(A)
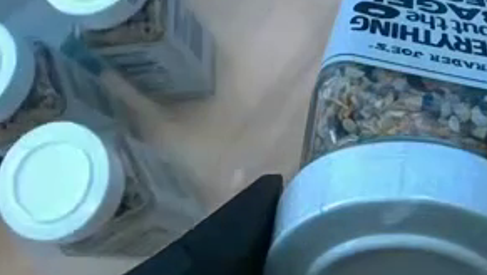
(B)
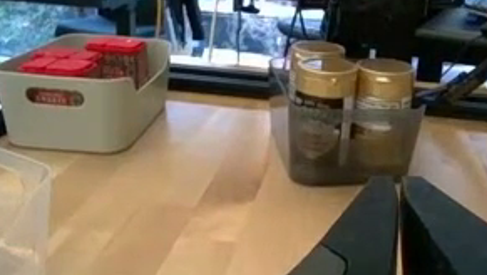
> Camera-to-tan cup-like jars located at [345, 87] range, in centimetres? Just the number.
50.3
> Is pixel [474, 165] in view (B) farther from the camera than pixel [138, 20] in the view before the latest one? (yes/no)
yes
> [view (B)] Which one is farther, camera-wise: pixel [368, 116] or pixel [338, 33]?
pixel [338, 33]
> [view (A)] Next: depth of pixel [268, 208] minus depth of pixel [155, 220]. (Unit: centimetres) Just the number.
-15.5
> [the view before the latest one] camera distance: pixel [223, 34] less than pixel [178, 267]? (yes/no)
no
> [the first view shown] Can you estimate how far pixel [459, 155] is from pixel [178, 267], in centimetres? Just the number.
4.1
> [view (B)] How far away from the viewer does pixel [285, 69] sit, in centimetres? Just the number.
60.1
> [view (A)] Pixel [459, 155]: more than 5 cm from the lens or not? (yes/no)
yes
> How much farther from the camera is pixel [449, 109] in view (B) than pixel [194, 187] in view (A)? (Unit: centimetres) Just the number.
43.1
